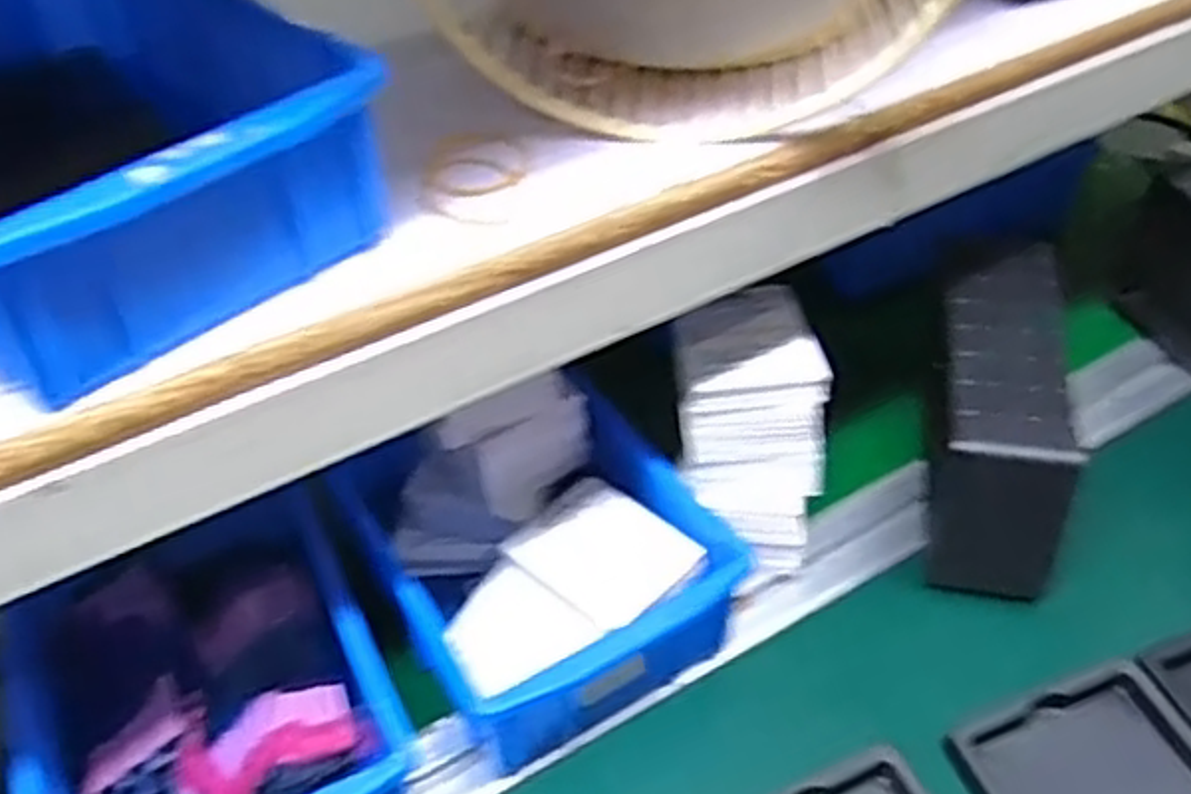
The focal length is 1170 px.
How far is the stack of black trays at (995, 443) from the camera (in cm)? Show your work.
Opposite edges: (1011, 246), (1004, 600)
True size: about 17.4 cm
Apparent size = sqrt((1011 - 1004)^2 + (600 - 246)^2) = 354 px
Distance = focal length * true size / apparent size = 1170 * 17.4 / 354 = 57.5 cm
